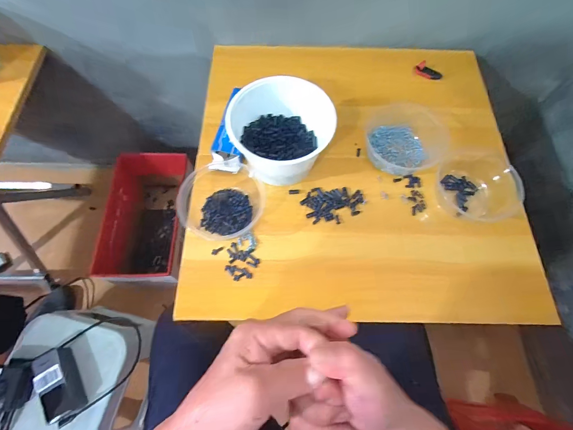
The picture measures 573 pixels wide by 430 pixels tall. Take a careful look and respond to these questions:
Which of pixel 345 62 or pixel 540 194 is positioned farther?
pixel 540 194

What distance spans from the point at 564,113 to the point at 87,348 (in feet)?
4.188

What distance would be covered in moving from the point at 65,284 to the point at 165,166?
1.648ft

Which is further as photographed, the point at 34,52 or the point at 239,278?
the point at 34,52

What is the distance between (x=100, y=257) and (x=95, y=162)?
43.6 centimetres

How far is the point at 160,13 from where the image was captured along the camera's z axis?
104.2 centimetres

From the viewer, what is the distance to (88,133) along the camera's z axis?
40.81 inches

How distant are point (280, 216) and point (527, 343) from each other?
35.33 inches

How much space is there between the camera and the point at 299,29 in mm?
1305

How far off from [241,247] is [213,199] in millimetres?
101

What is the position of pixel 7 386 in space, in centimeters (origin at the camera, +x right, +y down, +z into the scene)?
(-58.4, 35.9, 61.5)

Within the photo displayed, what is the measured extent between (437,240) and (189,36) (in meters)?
1.156

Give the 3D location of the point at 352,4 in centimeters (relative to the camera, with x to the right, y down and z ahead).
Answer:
(26.7, -85.1, 118.7)

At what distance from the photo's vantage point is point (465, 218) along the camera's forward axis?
1.615ft

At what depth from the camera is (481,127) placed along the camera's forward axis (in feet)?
1.921

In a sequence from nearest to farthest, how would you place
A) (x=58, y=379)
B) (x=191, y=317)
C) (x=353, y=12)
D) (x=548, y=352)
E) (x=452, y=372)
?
(x=191, y=317) < (x=58, y=379) < (x=548, y=352) < (x=452, y=372) < (x=353, y=12)

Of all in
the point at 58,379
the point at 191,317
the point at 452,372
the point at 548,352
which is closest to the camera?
the point at 191,317

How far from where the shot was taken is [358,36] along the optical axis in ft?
4.051

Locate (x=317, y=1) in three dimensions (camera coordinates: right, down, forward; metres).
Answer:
(0.129, -0.891, 1.223)

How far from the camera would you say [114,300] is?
1.010 m

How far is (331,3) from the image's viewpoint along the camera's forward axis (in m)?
1.214

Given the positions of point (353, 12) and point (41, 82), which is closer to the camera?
point (41, 82)

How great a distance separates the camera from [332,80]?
67.2 centimetres
